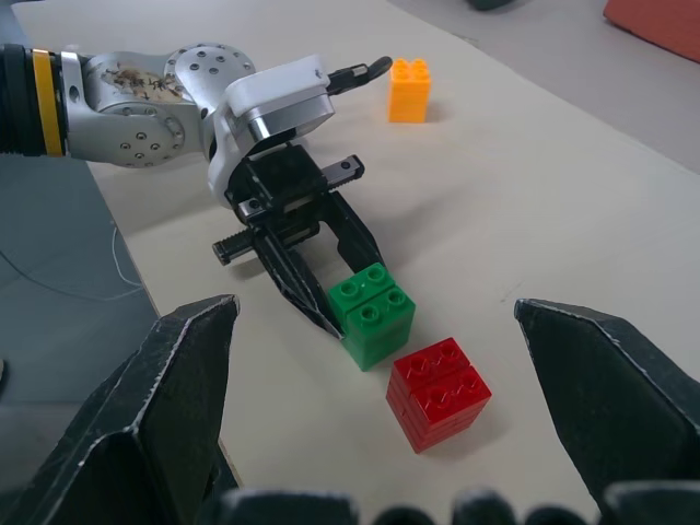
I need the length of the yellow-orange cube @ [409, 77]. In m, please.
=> Roughly 0.048m.
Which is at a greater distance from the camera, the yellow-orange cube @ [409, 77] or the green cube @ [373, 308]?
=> The yellow-orange cube.
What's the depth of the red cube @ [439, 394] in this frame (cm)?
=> Roughly 18.2cm.
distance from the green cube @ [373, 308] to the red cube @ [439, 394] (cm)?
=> Roughly 4.8cm.
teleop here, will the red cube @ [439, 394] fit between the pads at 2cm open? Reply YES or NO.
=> NO.
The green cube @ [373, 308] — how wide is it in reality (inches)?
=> Roughly 1.4in.
